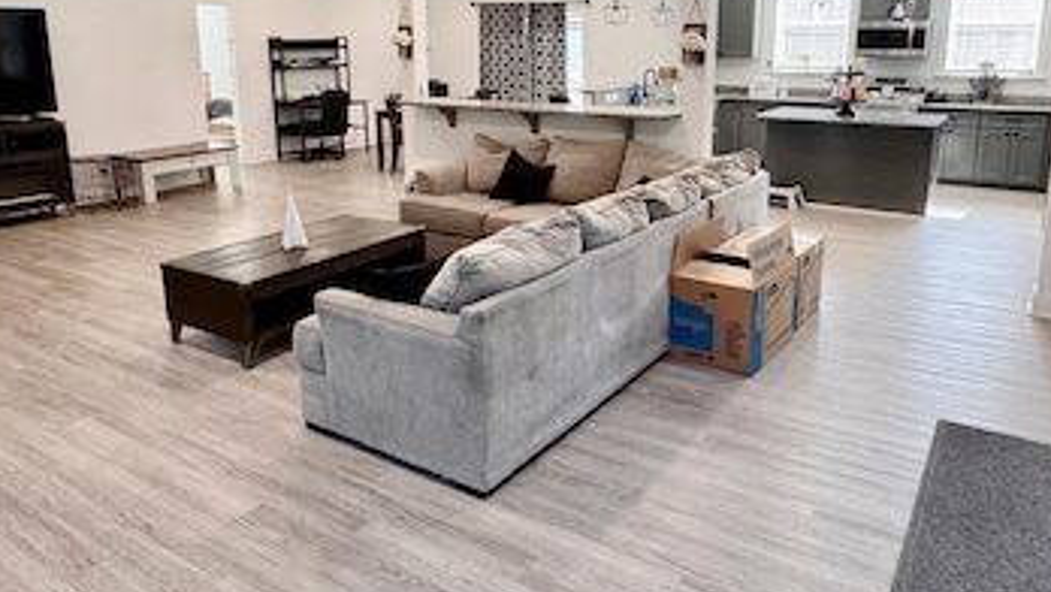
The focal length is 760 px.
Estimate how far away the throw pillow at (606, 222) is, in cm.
341.2
